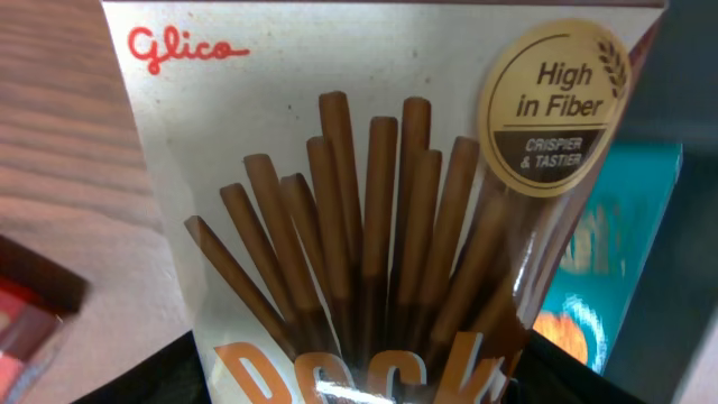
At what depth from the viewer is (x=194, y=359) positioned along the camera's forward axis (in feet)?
0.23

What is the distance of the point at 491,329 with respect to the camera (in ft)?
0.21

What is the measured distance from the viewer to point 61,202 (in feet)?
0.64

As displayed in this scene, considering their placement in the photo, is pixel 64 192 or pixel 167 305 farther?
pixel 167 305

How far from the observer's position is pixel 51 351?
22.7cm

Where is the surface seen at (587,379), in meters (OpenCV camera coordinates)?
(0.038, 0.030, 0.061)

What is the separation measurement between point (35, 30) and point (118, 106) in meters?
0.04

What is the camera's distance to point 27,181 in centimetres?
18.9

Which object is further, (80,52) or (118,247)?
(118,247)

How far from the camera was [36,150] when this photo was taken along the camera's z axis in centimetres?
18.4

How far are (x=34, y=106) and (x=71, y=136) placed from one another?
0.02m

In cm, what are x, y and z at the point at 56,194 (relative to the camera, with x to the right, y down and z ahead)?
(-16.3, -0.4, 19.2)

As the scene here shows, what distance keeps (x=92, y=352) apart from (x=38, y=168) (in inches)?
4.74

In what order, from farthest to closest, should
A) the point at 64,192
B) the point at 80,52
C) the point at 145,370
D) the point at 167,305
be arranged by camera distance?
the point at 167,305
the point at 64,192
the point at 80,52
the point at 145,370

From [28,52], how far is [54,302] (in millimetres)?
141

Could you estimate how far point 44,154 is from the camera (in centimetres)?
18.5

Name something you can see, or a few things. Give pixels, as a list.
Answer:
- Pocky packet (370,226)
- cookie box (611,258)

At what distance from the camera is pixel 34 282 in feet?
0.69
